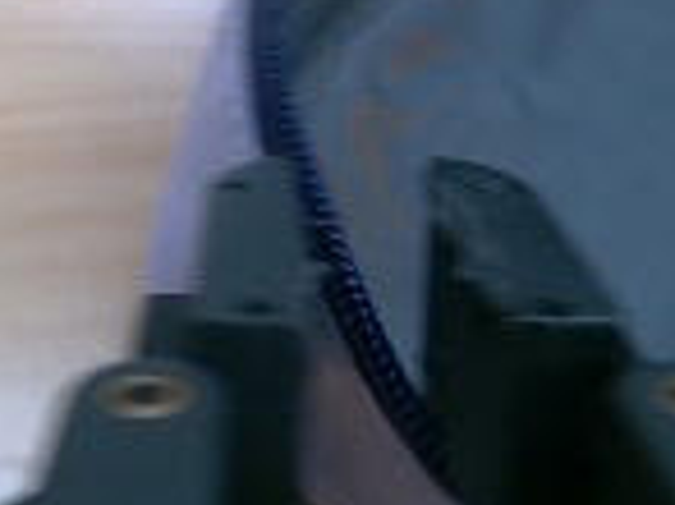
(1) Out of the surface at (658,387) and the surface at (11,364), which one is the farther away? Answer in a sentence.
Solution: Of the two, the surface at (658,387) and the surface at (11,364), the farther is the surface at (11,364).
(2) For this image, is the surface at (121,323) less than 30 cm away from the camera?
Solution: yes
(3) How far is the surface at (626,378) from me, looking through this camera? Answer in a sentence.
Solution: From where the picture was taken, the surface at (626,378) is about 7.7 cm away.
